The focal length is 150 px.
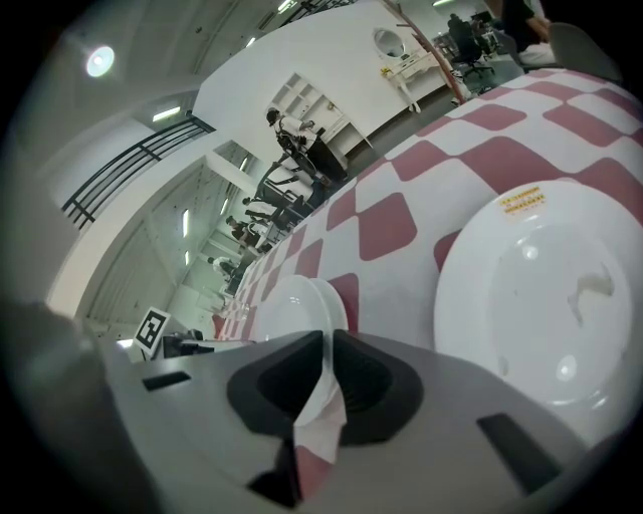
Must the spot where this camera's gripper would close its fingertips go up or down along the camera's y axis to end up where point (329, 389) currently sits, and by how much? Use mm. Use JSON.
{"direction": "down", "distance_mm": 59}

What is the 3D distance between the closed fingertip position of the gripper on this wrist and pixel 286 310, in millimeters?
79

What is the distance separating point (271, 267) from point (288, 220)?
182.2 centimetres

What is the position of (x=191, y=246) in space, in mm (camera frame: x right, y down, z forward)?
(-4776, -357, 4248)

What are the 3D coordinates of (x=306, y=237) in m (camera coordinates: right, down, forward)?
(-0.042, -0.039, 0.301)

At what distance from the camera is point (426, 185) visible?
0.135 m

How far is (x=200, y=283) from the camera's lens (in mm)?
4411

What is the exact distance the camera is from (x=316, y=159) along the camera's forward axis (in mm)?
2210

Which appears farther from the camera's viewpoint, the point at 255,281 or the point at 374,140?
the point at 374,140

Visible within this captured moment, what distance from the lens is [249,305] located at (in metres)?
0.380

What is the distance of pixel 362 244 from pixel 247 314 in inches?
13.94

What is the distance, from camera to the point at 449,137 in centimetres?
13.3

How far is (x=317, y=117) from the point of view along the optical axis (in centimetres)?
228.8

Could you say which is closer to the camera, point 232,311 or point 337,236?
point 337,236

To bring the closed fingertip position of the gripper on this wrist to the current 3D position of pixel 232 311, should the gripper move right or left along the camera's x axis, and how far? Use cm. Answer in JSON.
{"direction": "left", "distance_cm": 24.0}

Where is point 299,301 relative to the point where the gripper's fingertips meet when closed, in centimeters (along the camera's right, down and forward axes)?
(-2.3, -0.4, 5.3)

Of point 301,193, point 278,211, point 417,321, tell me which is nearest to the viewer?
point 417,321

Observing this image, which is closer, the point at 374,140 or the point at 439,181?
the point at 439,181

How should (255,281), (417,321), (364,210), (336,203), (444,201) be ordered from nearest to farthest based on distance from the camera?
1. (417,321)
2. (444,201)
3. (364,210)
4. (336,203)
5. (255,281)

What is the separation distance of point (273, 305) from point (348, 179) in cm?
258.7

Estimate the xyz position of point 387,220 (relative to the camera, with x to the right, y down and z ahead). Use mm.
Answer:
(65, -40, 157)

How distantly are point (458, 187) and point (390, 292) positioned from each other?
11.5cm

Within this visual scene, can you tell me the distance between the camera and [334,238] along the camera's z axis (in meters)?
0.221

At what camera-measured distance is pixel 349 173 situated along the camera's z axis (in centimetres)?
245.1

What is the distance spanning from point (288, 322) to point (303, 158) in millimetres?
2652

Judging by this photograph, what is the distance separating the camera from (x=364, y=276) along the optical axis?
0.144 meters

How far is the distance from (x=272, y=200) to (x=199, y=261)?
4.457m
